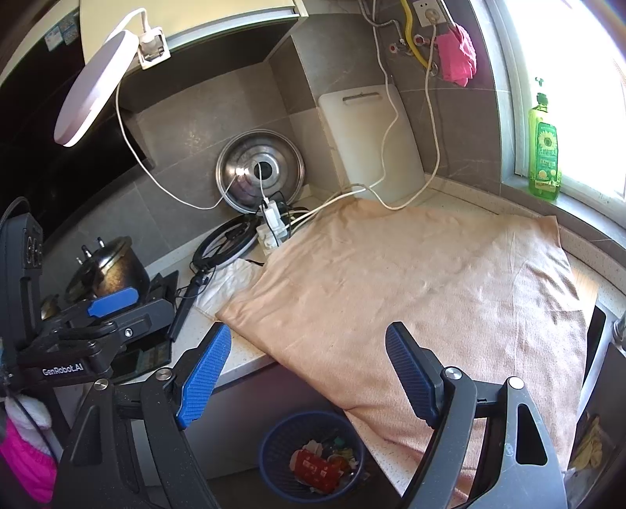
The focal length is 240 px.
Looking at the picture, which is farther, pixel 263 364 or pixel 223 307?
pixel 223 307

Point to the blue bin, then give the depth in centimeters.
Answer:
(274, 442), 47.9 centimeters

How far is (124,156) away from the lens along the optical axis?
1.654 feet

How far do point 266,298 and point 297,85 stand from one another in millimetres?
579

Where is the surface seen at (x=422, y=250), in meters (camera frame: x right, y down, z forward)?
(0.230, -0.020, 0.451)

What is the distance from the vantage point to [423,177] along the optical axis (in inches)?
26.99

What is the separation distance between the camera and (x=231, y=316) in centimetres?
45.1

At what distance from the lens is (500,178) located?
43.6 cm

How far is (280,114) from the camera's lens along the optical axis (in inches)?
28.21

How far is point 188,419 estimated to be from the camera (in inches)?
2.51

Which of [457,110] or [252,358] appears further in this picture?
[457,110]

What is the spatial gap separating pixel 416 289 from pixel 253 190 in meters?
0.58

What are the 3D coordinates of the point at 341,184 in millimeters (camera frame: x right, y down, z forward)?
(93, -215, 656)

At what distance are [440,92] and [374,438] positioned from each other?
2.449 ft

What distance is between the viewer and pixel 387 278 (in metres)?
0.42

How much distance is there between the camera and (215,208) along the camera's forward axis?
0.78 metres

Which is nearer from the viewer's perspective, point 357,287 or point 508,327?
point 508,327

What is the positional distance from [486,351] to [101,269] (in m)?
0.70
